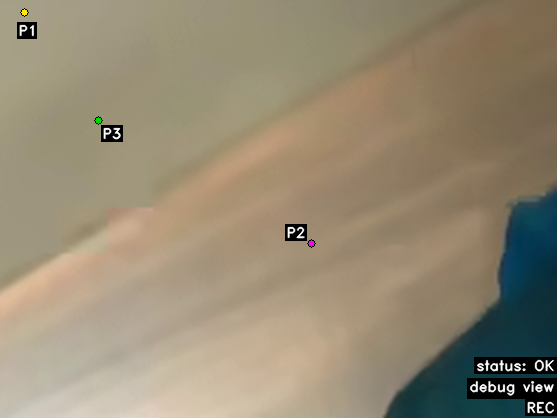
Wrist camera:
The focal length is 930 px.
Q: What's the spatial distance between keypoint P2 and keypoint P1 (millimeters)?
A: 215mm.
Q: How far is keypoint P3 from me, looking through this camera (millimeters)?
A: 571mm.
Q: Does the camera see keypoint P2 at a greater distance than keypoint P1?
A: Yes.
